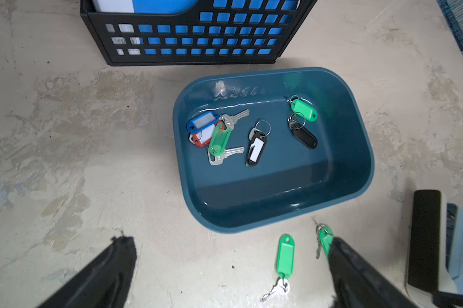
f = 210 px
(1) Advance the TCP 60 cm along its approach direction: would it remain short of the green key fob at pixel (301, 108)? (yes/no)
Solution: no
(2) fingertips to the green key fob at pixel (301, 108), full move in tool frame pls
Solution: right 0.111 m / down 0.032 m / forward 0.248 m
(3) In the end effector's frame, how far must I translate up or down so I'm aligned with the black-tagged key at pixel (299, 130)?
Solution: down 0.057 m
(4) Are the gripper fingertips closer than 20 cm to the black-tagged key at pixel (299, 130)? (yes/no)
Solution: no
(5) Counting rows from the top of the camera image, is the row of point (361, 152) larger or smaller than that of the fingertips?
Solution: smaller
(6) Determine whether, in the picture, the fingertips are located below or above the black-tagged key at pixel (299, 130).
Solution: below
